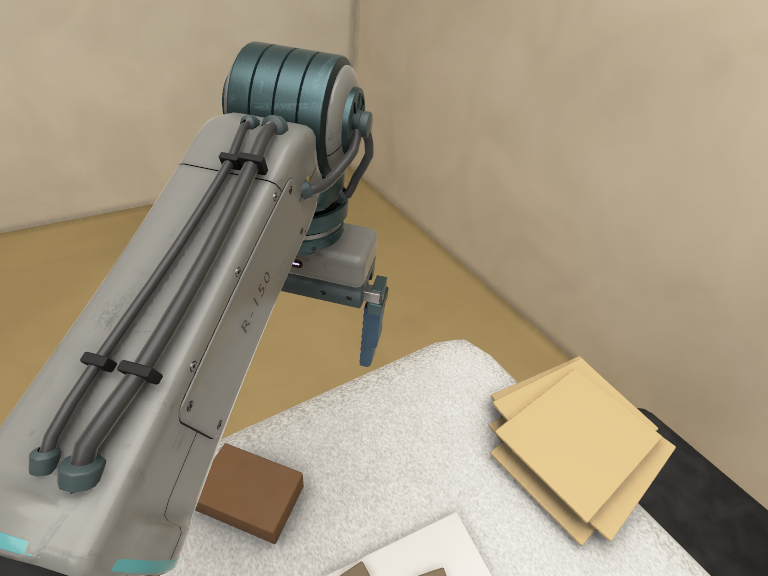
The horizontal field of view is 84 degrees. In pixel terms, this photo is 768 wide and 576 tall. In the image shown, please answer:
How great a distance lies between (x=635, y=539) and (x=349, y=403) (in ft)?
1.09

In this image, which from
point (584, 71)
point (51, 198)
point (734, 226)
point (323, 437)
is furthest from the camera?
point (51, 198)

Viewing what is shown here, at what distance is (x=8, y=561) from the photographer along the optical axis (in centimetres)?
12.6

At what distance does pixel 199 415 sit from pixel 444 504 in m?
0.35

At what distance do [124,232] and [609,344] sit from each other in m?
2.13

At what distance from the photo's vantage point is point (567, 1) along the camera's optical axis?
127.8 cm

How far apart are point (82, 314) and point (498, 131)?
1.69 metres

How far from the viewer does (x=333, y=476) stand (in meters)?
0.46

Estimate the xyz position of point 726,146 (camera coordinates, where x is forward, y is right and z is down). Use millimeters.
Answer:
(1057, 844, -349)

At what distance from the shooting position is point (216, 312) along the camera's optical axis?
172 mm

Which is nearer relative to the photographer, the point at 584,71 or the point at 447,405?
the point at 447,405

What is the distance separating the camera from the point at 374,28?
6.905ft

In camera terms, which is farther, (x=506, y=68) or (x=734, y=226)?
(x=506, y=68)

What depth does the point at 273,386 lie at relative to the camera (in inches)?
57.31

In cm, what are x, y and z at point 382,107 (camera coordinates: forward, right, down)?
(224.8, -0.8, -94.6)

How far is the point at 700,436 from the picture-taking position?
52.42 inches

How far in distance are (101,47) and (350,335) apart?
155.0 centimetres

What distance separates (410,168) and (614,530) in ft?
6.47

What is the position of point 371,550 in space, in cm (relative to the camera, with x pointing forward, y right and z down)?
(40.9, -1.2, 25.0)

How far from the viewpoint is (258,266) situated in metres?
0.20

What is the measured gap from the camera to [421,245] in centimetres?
216.0

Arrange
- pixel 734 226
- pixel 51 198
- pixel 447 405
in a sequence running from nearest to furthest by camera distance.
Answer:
pixel 447 405 → pixel 734 226 → pixel 51 198
